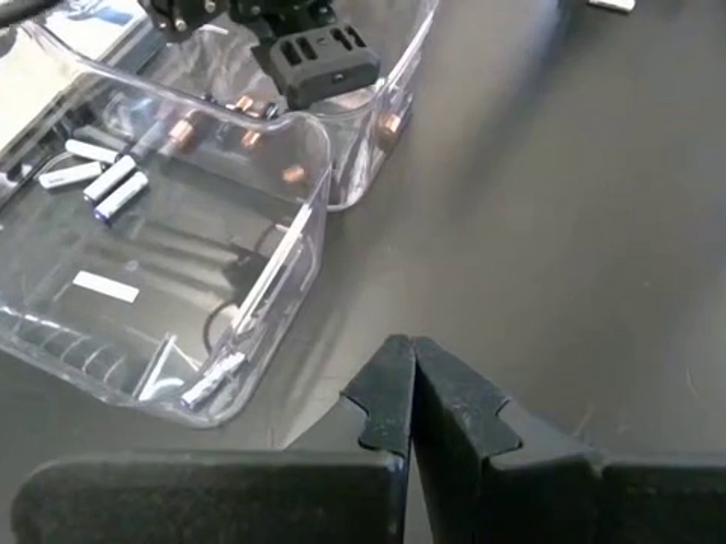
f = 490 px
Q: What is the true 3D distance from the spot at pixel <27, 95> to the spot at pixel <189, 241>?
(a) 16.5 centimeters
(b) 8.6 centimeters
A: (a)
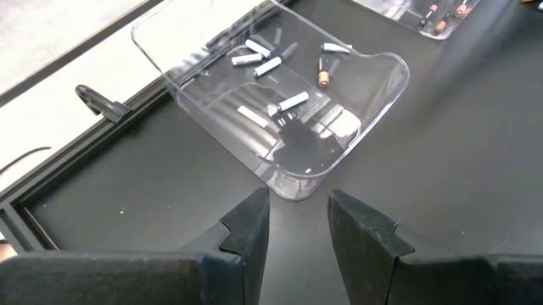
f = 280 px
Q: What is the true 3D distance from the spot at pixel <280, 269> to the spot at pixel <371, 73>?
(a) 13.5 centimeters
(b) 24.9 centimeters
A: (b)
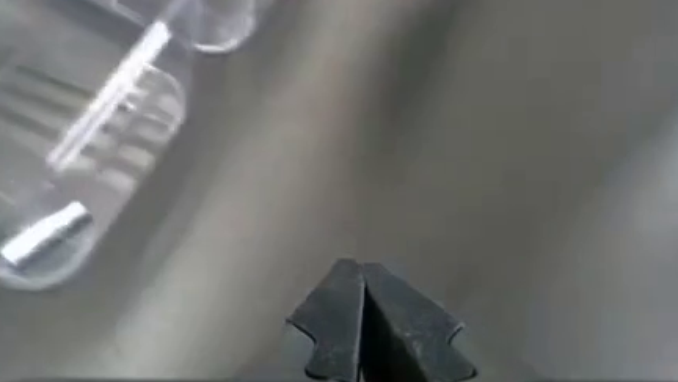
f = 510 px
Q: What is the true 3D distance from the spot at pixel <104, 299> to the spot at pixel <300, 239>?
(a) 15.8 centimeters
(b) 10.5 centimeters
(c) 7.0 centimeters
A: (b)
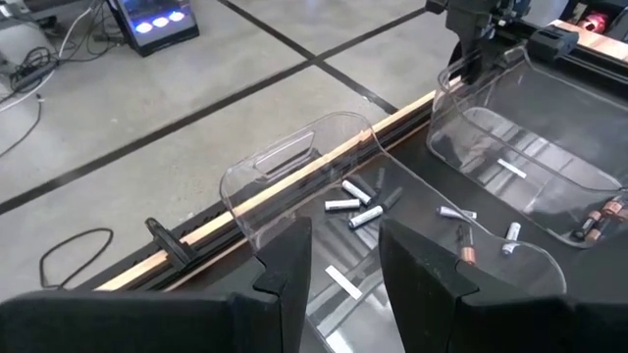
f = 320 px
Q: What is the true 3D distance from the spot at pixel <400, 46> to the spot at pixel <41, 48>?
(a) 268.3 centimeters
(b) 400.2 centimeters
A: (a)
